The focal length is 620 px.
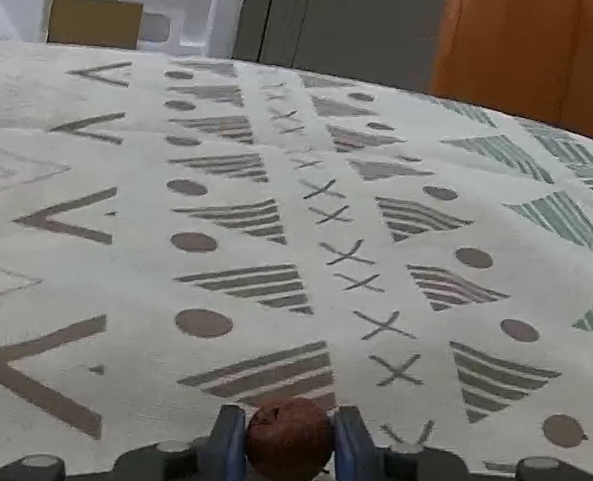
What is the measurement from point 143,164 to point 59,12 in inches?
53.80

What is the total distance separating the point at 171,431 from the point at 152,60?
0.296 meters

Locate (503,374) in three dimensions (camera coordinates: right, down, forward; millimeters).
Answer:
(74, 48, 208)

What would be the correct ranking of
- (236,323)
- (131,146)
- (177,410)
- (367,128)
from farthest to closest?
(367,128)
(131,146)
(236,323)
(177,410)

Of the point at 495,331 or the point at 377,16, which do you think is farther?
the point at 377,16

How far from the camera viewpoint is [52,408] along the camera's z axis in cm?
15.5

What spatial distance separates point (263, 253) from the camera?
0.235m

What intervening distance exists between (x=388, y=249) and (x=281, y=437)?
12.6 cm

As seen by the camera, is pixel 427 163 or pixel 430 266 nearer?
pixel 430 266

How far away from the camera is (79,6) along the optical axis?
1410mm

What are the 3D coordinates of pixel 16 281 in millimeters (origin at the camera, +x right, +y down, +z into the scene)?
(-94, 13, 191)

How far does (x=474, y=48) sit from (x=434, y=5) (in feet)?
3.502

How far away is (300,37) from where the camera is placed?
5.179 feet

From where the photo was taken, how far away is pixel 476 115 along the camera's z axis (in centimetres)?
44.6

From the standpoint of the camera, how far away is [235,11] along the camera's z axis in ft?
4.992

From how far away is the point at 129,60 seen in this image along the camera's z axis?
1.276 feet

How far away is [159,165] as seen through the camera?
278mm
